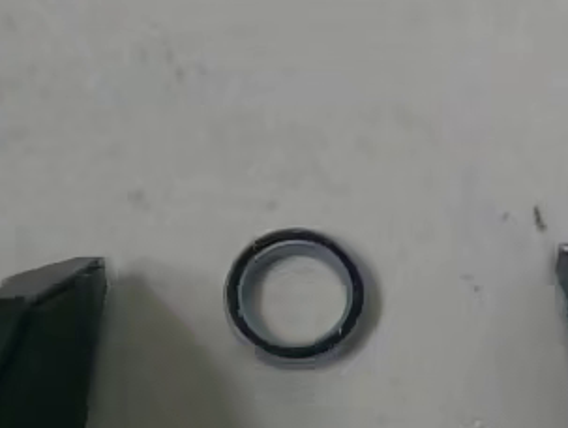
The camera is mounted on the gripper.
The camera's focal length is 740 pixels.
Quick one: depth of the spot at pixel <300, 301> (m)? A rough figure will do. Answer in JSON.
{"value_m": 0.11}
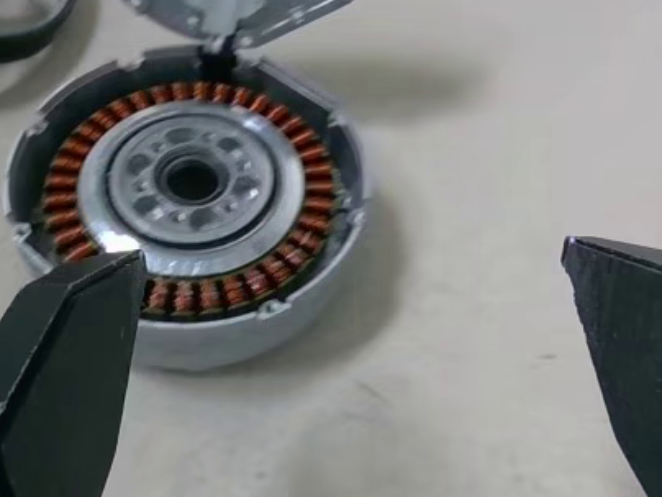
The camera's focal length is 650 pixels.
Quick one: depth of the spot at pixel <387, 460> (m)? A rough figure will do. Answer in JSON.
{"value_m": 0.16}
